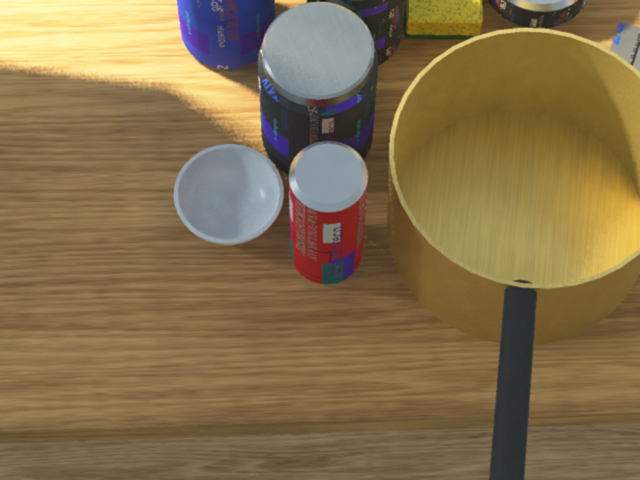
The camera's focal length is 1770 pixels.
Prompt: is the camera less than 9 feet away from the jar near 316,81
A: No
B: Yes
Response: B

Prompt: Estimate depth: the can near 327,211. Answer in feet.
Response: 4 feet

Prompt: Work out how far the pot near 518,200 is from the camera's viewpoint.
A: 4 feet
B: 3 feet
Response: A

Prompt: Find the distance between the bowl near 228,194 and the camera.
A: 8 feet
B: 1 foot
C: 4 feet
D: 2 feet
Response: C

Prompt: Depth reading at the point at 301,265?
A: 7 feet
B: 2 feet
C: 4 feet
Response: C

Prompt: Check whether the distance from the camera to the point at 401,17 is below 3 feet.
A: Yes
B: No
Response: B

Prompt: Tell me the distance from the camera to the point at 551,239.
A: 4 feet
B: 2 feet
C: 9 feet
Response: A

